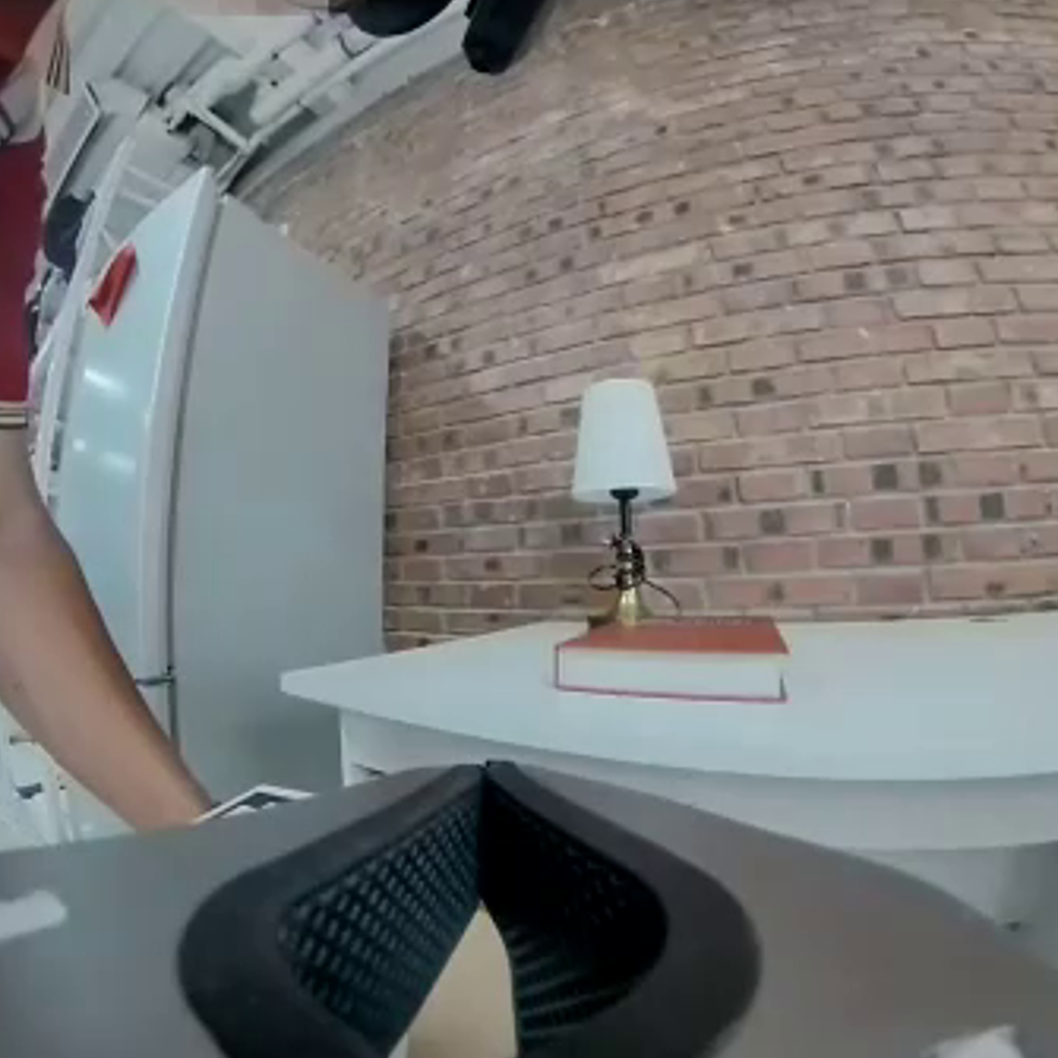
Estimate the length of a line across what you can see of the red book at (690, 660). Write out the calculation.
Real span ≈ 16.5 cm
Edges: (557, 660), (784, 660)
Apparent span = 784 - 557 = 227 px
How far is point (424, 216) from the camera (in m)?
1.19
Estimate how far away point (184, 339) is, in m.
0.64
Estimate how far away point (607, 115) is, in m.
0.93
